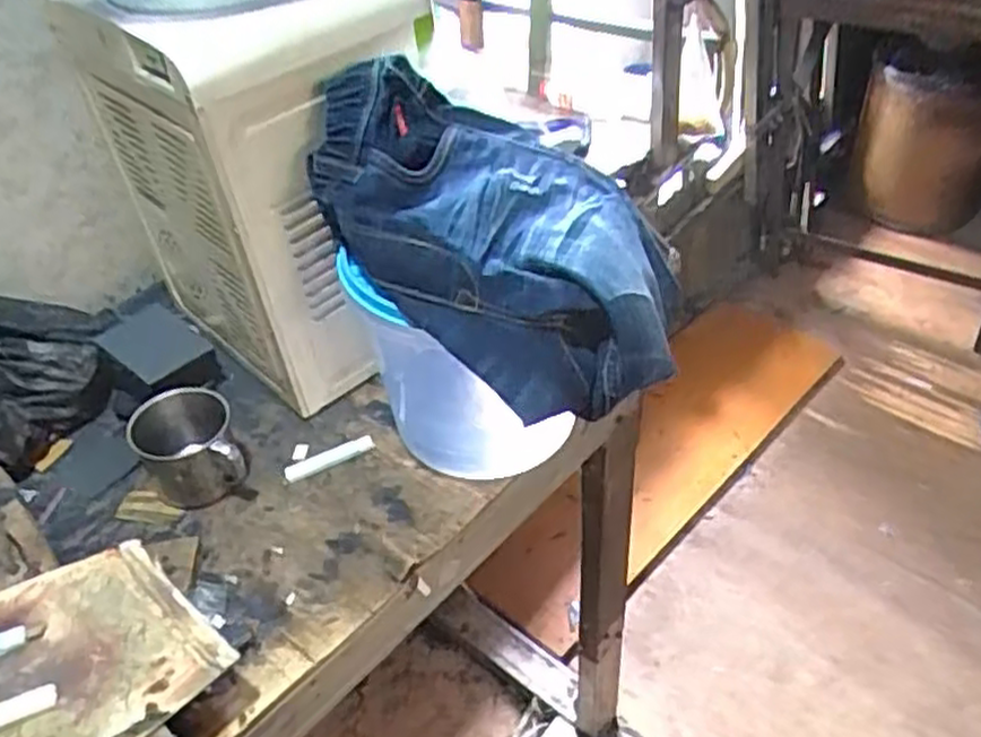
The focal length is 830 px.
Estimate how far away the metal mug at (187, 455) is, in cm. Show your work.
Opposite edges: (162, 391), (217, 501)
Real span ≈ 10.7 cm
Span in the image = √((217 − 162)² + (501 − 391)²) = 123 px
Distance from the camera = focal length × real span / span in the image = 830 × 10.7 / 123 = 72.2 cm
